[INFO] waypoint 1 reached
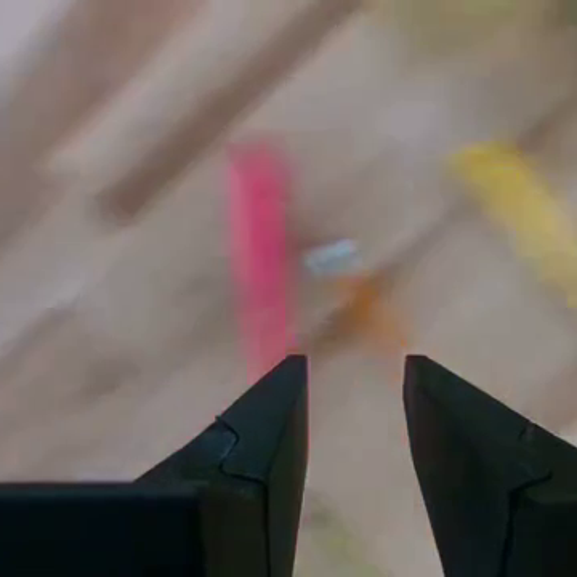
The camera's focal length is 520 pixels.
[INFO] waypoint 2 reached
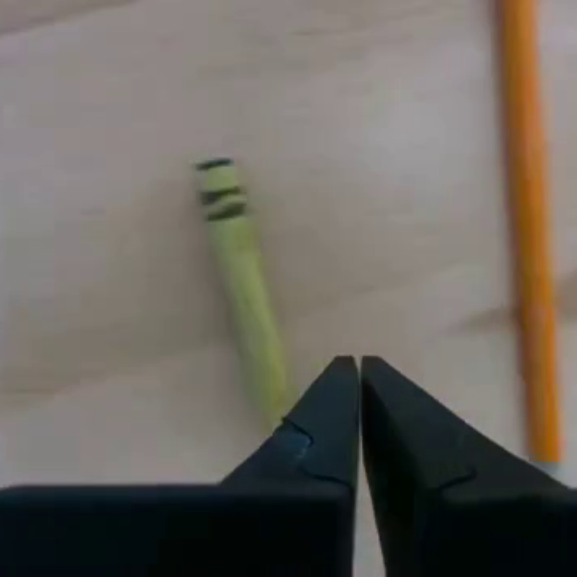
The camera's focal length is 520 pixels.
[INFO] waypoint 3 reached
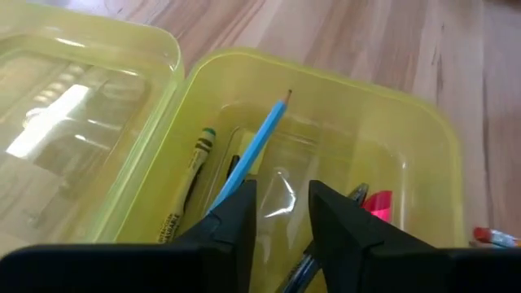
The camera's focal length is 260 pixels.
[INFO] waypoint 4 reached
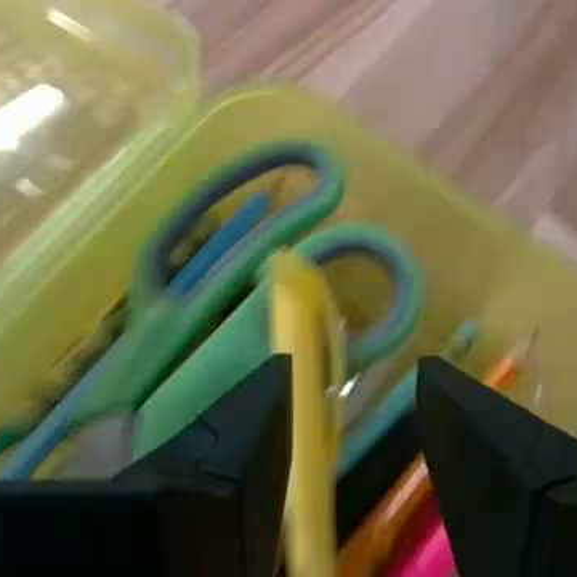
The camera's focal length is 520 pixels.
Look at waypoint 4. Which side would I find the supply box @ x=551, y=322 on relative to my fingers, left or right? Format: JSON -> {"result": "right"}
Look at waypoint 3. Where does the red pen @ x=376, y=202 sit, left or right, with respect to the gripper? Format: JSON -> {"result": "right"}
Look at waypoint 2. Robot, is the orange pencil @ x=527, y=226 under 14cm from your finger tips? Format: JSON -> {"result": true}
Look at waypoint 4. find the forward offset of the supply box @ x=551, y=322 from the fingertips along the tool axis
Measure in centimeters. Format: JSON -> {"result_cm": 6.4}
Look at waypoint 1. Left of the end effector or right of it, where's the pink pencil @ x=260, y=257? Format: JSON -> {"result": "left"}
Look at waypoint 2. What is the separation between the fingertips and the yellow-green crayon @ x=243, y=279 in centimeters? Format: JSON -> {"result_cm": 3.8}
